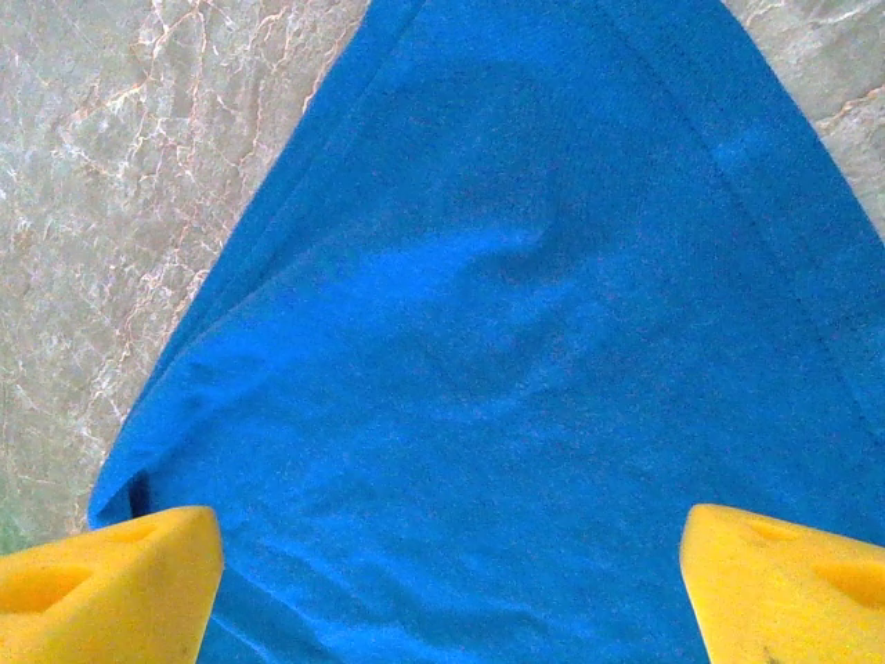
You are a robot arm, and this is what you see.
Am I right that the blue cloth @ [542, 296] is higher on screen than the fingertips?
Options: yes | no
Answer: yes
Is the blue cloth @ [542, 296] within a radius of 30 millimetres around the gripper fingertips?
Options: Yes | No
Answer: No
